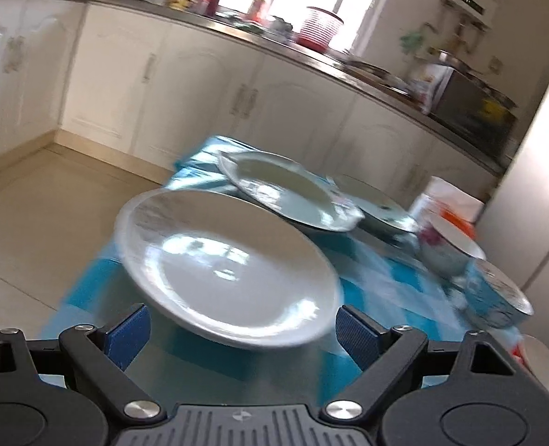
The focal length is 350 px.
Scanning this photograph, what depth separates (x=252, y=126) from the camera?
141.2 centimetres

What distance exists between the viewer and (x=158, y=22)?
124.0 centimetres

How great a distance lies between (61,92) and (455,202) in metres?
1.53

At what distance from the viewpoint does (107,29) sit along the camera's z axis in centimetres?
125.5

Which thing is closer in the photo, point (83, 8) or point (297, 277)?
point (297, 277)

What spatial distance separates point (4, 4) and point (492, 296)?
1365 millimetres

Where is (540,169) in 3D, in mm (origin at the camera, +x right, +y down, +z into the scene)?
(735, -152, 775)

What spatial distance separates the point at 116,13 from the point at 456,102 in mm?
1515

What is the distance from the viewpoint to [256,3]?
5.201ft

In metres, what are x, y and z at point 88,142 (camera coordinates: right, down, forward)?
(-0.853, -0.381, 1.470)

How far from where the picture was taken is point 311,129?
1399 mm

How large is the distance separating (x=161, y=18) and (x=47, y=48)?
47.6 cm

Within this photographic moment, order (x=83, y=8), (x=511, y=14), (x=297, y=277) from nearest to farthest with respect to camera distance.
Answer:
1. (x=297, y=277)
2. (x=83, y=8)
3. (x=511, y=14)

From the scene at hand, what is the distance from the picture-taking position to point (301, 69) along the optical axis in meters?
1.29

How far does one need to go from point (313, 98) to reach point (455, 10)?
972 millimetres

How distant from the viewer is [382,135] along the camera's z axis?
1.38 m

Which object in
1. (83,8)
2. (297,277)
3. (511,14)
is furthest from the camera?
(511,14)

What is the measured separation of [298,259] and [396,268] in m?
0.20

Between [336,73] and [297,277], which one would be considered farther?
[336,73]

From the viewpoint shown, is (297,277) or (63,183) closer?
(297,277)

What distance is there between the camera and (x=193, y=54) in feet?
4.24

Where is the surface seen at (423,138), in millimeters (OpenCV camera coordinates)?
(619, -352, 1369)

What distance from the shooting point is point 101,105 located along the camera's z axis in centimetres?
141.5
